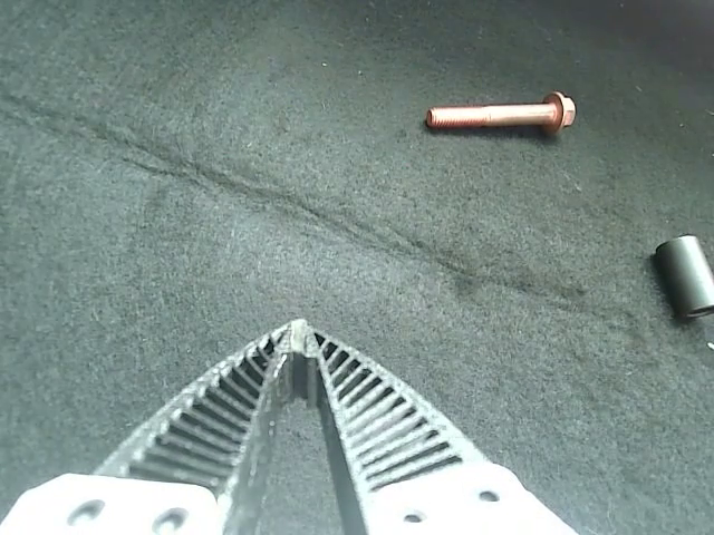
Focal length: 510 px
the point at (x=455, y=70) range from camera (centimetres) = 25
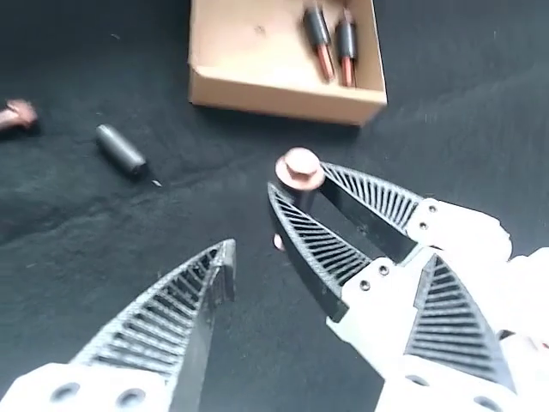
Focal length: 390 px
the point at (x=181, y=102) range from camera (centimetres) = 31
